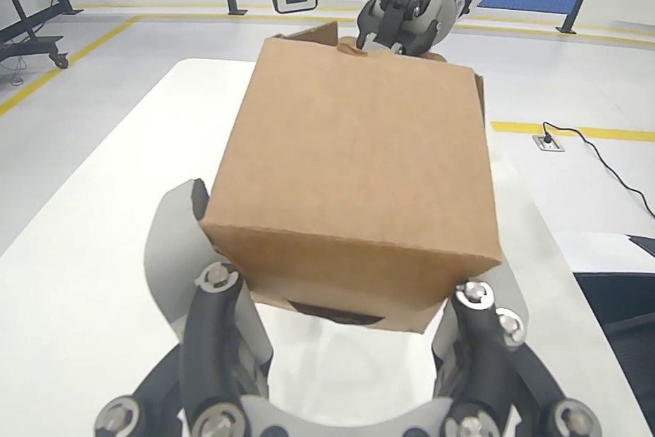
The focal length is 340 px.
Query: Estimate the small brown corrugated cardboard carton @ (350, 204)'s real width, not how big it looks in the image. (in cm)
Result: 7.7 centimeters
